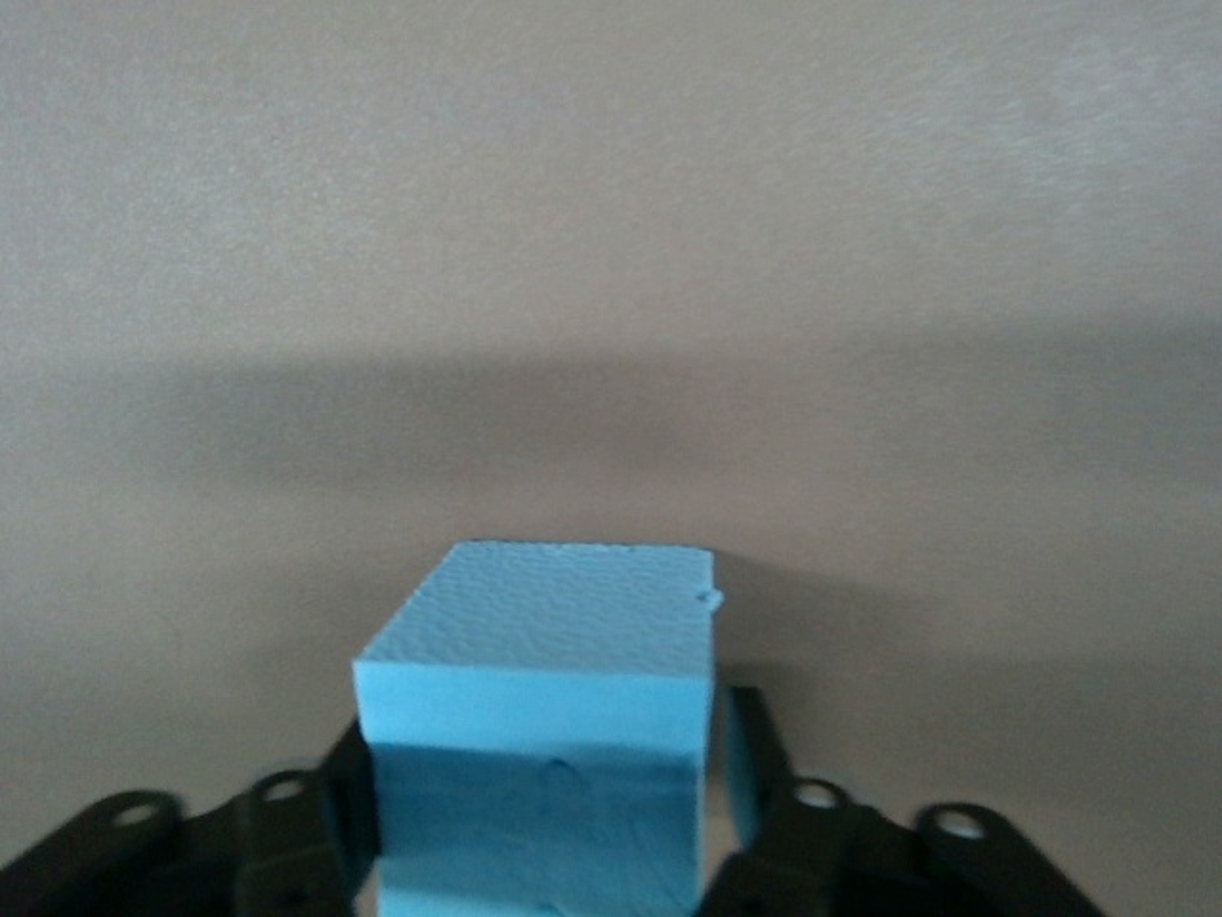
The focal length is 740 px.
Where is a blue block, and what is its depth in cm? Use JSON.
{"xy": [537, 688], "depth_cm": 11.6}
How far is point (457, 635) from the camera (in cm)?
12.7
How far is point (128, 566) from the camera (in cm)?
18.0
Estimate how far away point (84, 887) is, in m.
0.089
